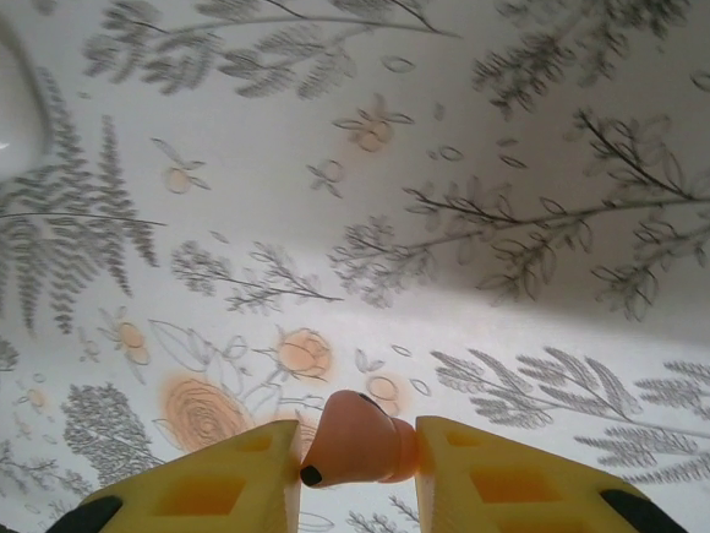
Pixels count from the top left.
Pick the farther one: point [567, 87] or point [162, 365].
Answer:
point [162, 365]
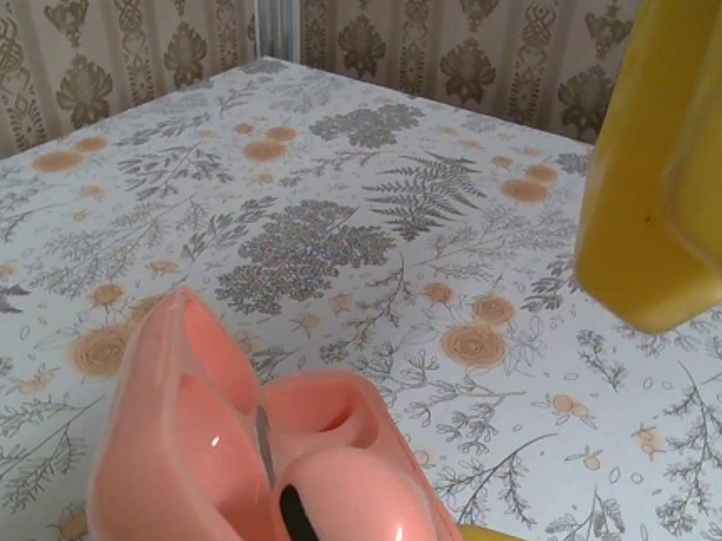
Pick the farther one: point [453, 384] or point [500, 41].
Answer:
point [500, 41]
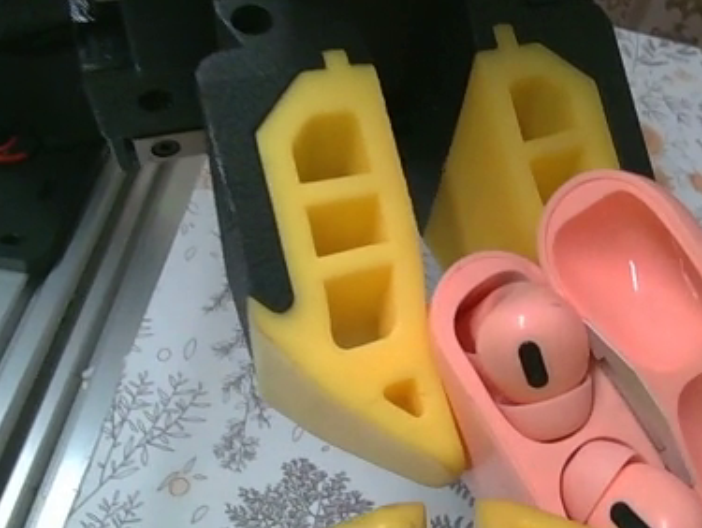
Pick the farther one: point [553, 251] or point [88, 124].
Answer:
point [88, 124]
